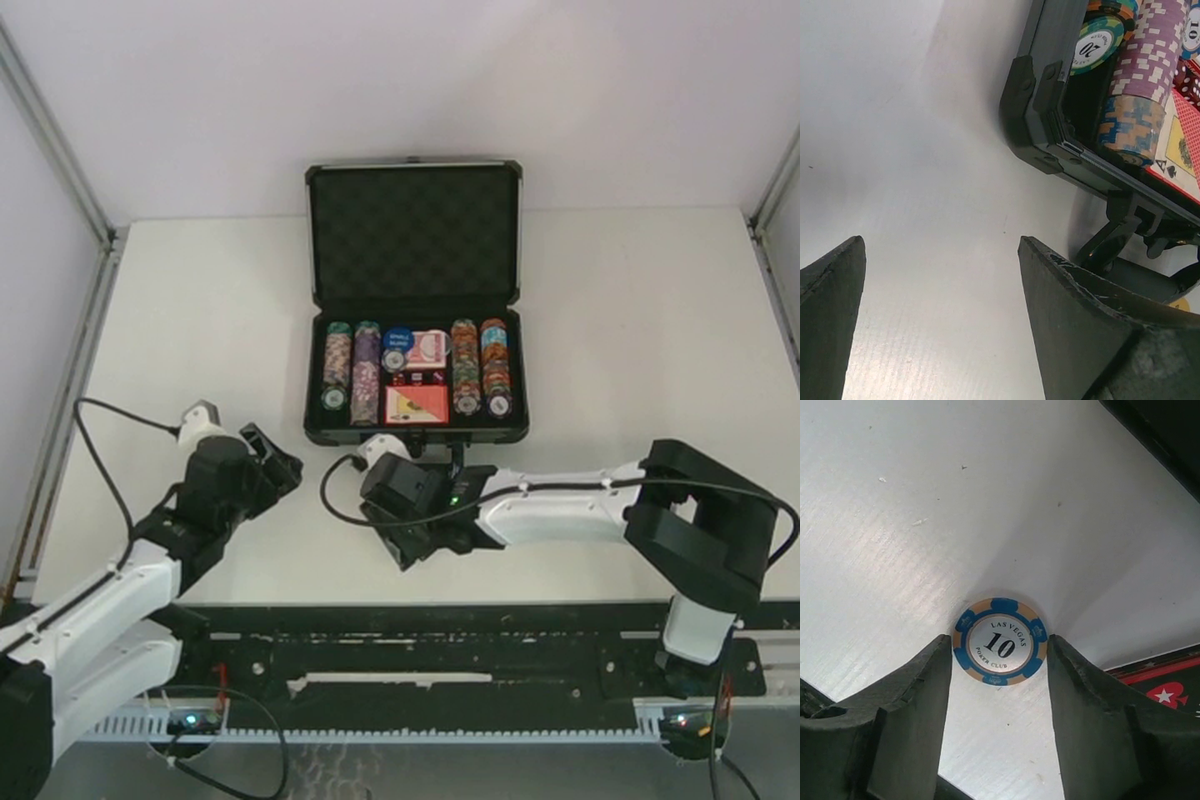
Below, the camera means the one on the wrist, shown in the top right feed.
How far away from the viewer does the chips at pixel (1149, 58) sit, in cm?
22.5 centimeters
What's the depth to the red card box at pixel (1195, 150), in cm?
29.3 centimeters
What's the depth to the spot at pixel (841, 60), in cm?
15.2 centimeters
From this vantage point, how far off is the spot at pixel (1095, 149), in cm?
19.3 centimeters
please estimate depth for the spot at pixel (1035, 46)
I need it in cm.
19.0 centimeters
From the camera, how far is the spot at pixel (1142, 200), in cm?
22.5 centimeters
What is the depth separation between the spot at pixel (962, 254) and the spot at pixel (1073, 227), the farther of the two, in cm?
5.6 centimeters
